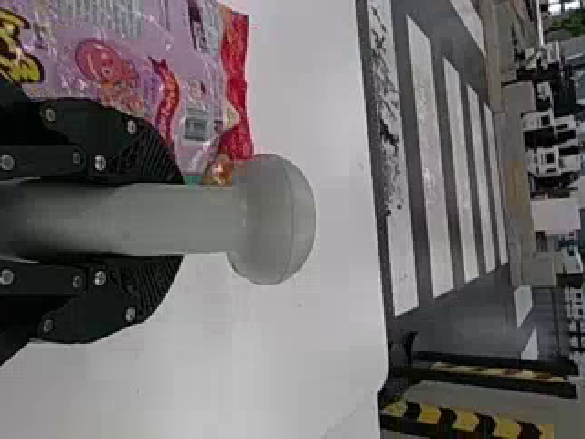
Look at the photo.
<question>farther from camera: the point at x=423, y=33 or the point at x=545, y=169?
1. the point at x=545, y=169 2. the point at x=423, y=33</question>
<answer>1</answer>
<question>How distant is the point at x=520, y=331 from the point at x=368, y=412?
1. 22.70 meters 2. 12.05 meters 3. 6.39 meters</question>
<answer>3</answer>
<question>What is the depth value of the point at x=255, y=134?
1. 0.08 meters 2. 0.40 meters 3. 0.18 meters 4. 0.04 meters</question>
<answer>2</answer>
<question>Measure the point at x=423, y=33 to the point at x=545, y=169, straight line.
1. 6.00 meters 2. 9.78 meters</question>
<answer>1</answer>
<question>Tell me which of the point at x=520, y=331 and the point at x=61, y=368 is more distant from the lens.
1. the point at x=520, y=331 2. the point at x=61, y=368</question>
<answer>1</answer>
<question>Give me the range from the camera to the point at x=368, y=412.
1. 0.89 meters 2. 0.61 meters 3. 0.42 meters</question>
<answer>2</answer>
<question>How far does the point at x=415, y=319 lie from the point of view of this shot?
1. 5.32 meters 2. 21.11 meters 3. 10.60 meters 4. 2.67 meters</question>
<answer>4</answer>
